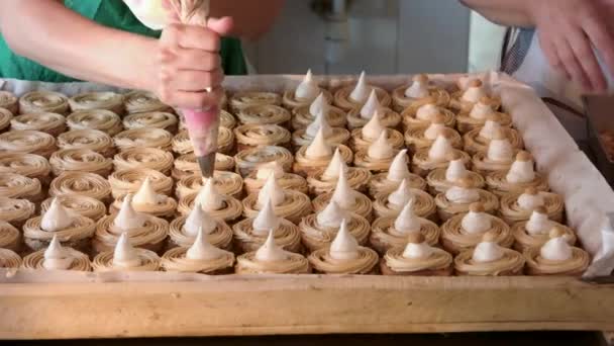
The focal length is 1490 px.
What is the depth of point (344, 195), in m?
1.466
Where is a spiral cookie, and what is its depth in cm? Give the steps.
Location: (98, 101)
Opposite edges: (69, 100), (122, 102)
Size in the image = sqrt((122 - 69)**2 + (102 - 100)**2) = 53 px
Real size ~ 6.0 cm
Distance from the camera = focal length * real size / size in the image = 1490 * 6.0 / 53 = 168.7 cm
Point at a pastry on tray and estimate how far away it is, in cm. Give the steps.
Location: (131, 228)
Opposite edges: (96, 230), (168, 228)
Size in the image = sqrt((168 - 96)**2 + (230 - 228)**2) = 72 px
Real size ~ 6.8 cm
Distance from the camera = focal length * real size / size in the image = 1490 * 6.8 / 72 = 140.7 cm
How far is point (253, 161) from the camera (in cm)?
155.5
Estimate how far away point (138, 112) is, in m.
1.670
